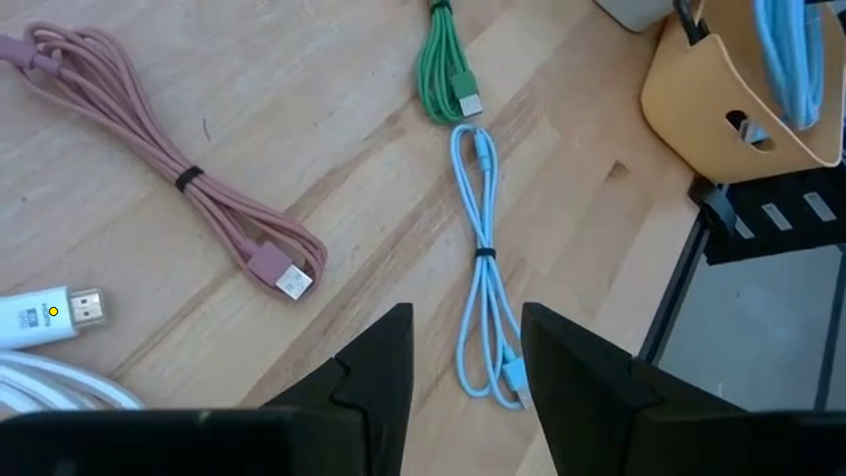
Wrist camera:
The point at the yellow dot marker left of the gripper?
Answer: Yes
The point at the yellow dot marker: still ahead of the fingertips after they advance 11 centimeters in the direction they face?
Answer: No
